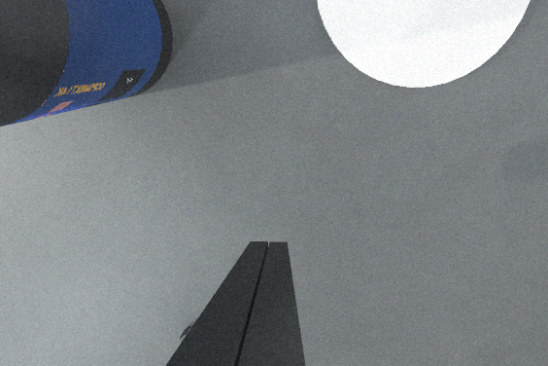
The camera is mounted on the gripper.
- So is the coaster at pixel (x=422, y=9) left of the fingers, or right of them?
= right
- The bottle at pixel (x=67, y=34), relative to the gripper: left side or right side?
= left
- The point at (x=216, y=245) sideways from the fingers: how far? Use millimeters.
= 33 left
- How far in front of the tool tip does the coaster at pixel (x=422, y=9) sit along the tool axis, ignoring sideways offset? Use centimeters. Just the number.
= 6.4
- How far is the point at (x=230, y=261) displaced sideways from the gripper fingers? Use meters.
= 0.026 left
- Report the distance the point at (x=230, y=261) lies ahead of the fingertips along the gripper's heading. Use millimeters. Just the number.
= 64
